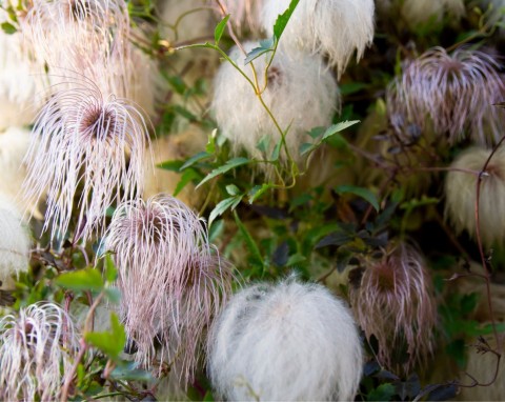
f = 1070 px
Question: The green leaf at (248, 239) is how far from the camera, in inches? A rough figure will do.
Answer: 17 in

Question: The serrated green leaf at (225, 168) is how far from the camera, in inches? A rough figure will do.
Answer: 16 in

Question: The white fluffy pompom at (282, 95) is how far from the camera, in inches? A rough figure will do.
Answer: 16 in

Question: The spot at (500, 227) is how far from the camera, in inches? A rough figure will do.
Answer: 17 in

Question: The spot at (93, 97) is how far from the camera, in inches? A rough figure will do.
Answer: 16 in

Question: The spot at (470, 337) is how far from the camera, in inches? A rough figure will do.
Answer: 18 in

